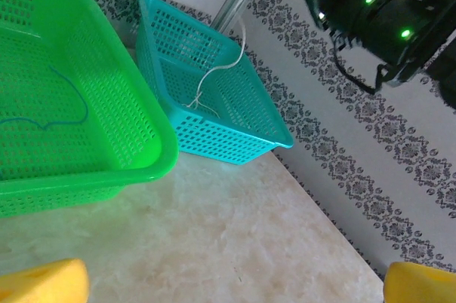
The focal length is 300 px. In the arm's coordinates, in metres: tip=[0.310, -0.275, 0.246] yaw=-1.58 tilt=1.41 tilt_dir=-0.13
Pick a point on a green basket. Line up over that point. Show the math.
Green basket: at (69, 78)
Where the gripper would land: below the image
Gap right in the image ≈ -0.155 m
Gap up in the image ≈ 0.368 m
Image right, in the arm's axes = (cos(yaw), sin(yaw)) = (cos(-1.58), sin(-1.58)) = (-0.009, -1.000)
Image up, in the arm's axes = (-sin(yaw), cos(yaw)) = (1.000, -0.009)
Move = gap right · image right + gap up · image up = -0.155 · (-0.009, -1.000) + 0.368 · (1.000, -0.009) = (0.369, 0.152) m
Target = tip + move = (0.310, -0.275) + (0.369, 0.152) = (0.679, -0.123) m
Distance to move = √(0.369² + 0.152²) = 0.399 m
Lined up to begin with (within 0.02 m)? 0.399 ≥ 0.02, so no
